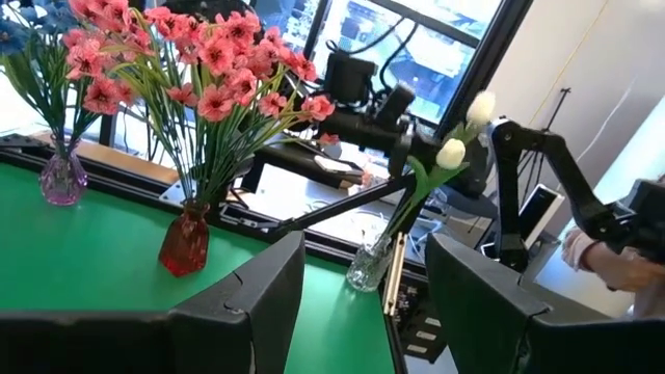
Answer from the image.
For the red vase at <185, 244> versus the spot at pixel <596, 83>, the deeper object is the spot at pixel <596, 83>.
The estimated distance from the purple vase at <62, 177> to the red vase at <185, 244> is 23.2 centimeters.
Looking at the purple vase at <62, 177> and the spot at pixel <251, 49>, the one further back is the purple vase at <62, 177>.
